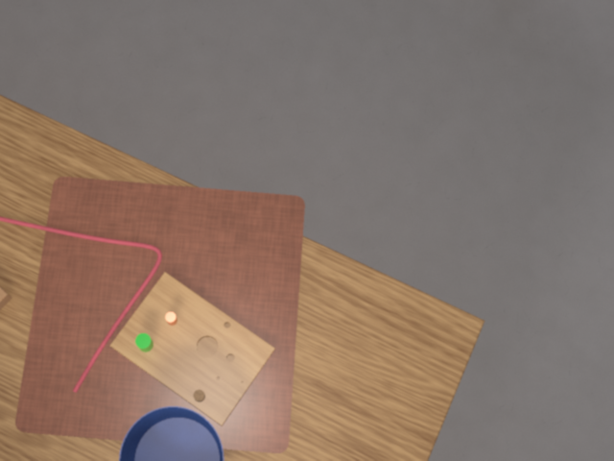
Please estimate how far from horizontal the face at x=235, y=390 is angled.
0 deg
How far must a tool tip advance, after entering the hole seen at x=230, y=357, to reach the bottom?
0.8 cm
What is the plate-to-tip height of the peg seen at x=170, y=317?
2.6 cm
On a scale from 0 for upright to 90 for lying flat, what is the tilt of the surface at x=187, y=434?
90 deg
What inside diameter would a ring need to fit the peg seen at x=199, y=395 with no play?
1.5 cm
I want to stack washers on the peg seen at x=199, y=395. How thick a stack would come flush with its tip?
1.3 cm
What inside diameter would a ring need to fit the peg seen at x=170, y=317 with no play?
1.4 cm
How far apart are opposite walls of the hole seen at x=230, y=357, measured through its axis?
1.1 cm
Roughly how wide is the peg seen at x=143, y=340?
2.1 cm
